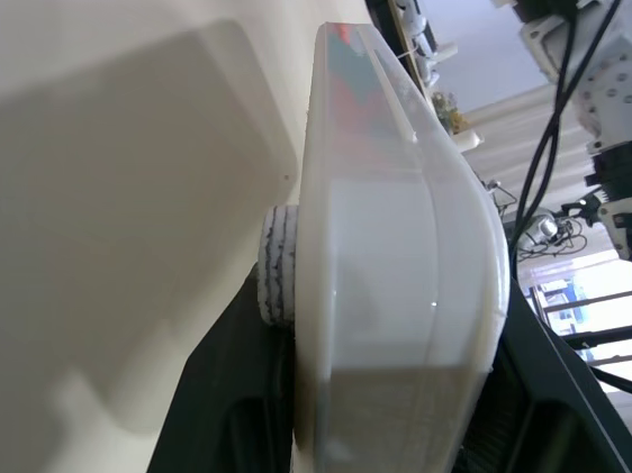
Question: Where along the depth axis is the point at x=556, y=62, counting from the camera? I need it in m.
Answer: 0.302 m

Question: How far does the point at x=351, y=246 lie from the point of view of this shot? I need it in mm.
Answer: 57 mm

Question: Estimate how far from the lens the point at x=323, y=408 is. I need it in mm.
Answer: 62 mm

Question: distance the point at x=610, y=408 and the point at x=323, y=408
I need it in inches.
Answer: 1.5 in

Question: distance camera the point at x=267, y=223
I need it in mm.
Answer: 73 mm

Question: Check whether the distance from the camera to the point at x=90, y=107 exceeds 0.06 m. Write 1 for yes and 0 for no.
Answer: 1

